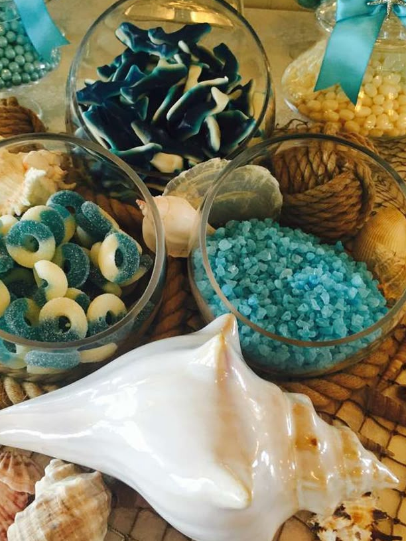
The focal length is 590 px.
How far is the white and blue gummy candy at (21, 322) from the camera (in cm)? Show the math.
Opposite edges: (23, 298), (23, 338)
Physical span ≈ 2.6 cm
Apparent span = 338 - 298 = 40 px
Depth = focal length * physical span / apparent span = 590 * 2.6 / 40 = 38.4 cm
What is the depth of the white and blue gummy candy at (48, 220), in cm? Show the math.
Opposite edges: (25, 211), (65, 240)
Physical span ≈ 3.4 cm
Apparent span = sqrt((65 - 25)^2 + (240 - 211)^2) = 49 px
Depth = focal length * physical span / apparent span = 590 * 3.4 / 49 = 40.9 cm
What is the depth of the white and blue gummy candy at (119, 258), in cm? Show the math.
Opposite edges: (120, 231), (120, 285)
Physical span ≈ 3.7 cm
Apparent span = 285 - 231 = 54 px
Depth = focal length * physical span / apparent span = 590 * 3.7 / 54 = 40.4 cm
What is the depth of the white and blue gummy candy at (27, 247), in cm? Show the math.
Opposite edges: (5, 244), (55, 244)
Physical span ≈ 3.4 cm
Apparent span = 55 - 5 = 50 px
Depth = focal length * physical span / apparent span = 590 * 3.4 / 50 = 40.1 cm
